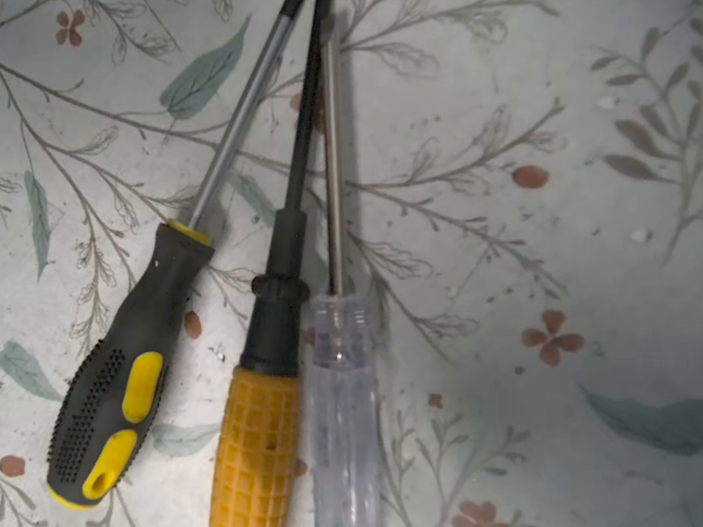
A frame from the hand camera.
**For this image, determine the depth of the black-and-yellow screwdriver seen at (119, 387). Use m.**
about 0.124 metres

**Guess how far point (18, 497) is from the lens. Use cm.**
about 14.8 centimetres

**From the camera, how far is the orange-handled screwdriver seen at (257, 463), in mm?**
about 126 millimetres

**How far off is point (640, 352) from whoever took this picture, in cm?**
about 14.4 centimetres

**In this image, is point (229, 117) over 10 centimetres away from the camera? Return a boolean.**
true

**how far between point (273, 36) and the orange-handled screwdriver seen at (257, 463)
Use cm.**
about 11.2 centimetres

